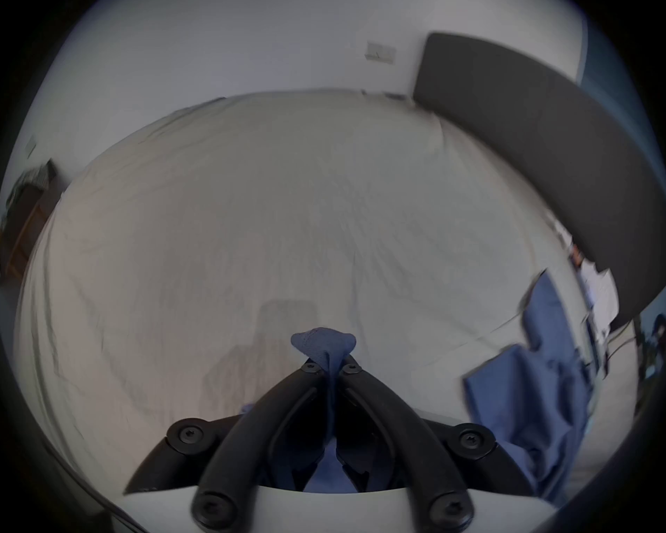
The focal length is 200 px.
Prompt: Camera distance of the surface at (373, 164)?
(a) 0.304 m
(b) 0.145 m
(c) 0.636 m
(d) 0.069 m
Response: a

Prompt: Checking: how far is the surface at (175, 265) from the surface at (188, 181)?
(a) 0.179 m
(b) 0.380 m
Response: a

Prompt: Judging from the image, how far is the surface at (183, 188) from the surface at (373, 164)?
(a) 1.197 m
(b) 0.163 m
(c) 0.616 m
(d) 0.317 m
Response: d

Prompt: Let me know the depth of the surface at (183, 188).
(a) 0.246 m
(b) 1.062 m
(c) 0.511 m
Response: a

Prompt: From where the camera stands, is the surface at (293, 303) or the surface at (188, 181) closer?
(a) the surface at (293, 303)
(b) the surface at (188, 181)
Response: a

Prompt: how far away is the surface at (497, 338) from the camera in this shot
(a) 0.328 m
(b) 0.076 m
(c) 0.158 m
(d) 0.036 m
Response: c

Prompt: Is the surface at (175, 265) more in the foreground than the surface at (253, 401)?
(a) Yes
(b) No
Response: b

Prompt: In three-dimensional space, how far apart are the surface at (497, 338) and the surface at (293, 303)?
(a) 0.113 m
(b) 0.031 m
(c) 0.059 m
(d) 0.217 m
Response: d

